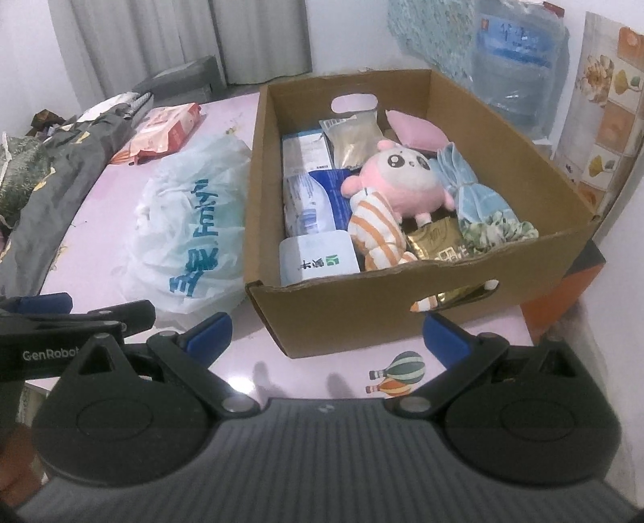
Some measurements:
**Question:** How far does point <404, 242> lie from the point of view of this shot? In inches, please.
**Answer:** 9.3 in.

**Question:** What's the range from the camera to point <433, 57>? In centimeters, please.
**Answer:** 121.4 cm.

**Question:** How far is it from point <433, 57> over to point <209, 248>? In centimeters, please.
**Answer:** 153.0 cm.

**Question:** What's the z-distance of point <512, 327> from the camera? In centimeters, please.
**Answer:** 23.5 cm.

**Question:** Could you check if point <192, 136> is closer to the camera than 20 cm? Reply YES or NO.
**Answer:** NO.

